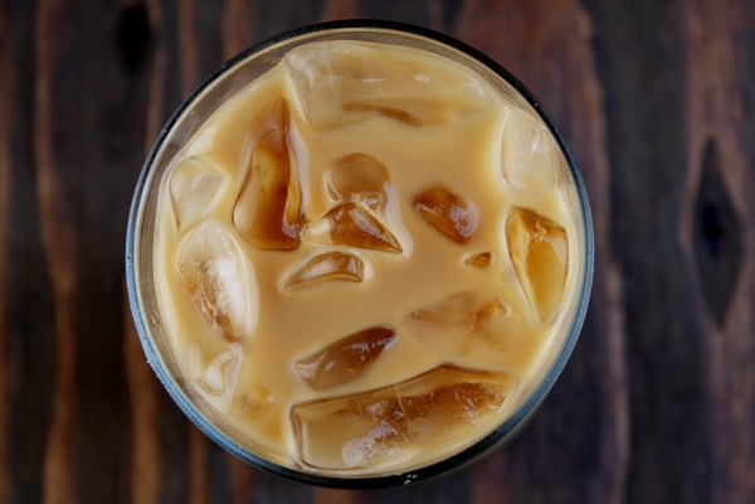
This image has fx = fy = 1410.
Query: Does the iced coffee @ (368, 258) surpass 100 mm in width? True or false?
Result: false
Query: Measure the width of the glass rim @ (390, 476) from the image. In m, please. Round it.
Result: I'd say 0.08 m.
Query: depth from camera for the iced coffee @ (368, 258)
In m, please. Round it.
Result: The camera is 0.25 m from the iced coffee @ (368, 258).
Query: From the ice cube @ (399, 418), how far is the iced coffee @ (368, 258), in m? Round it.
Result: Approximately 0.03 m.
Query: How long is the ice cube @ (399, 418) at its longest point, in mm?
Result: 39 mm, roughly.
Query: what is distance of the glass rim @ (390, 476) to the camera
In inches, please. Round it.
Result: Estimated at 10 in.
